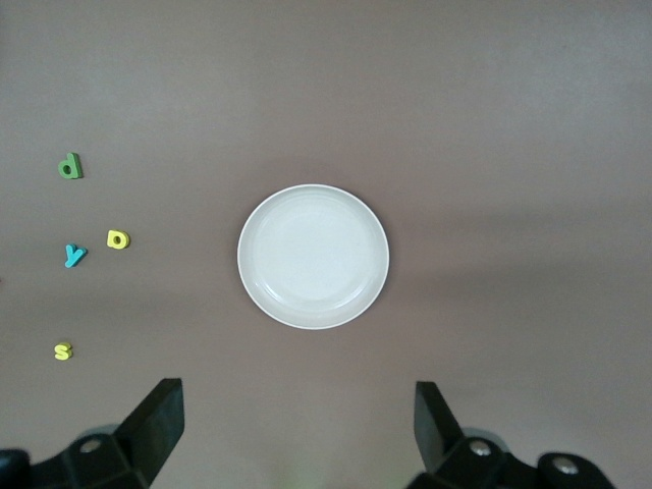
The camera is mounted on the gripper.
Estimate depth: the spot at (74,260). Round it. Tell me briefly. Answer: From the lens, the spot at (74,260) is about 54 centimeters away.
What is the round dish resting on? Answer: A plain grey-brown surface
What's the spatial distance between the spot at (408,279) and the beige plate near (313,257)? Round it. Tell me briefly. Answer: The estimated distance from the beige plate near (313,257) to the spot at (408,279) is 14 centimeters.
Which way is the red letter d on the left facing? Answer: The letter d on the left is green, not red.
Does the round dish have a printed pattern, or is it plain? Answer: It's plain
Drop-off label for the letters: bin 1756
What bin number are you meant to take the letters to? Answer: The letters should go to bin 1756.
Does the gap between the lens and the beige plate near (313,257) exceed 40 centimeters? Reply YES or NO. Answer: YES
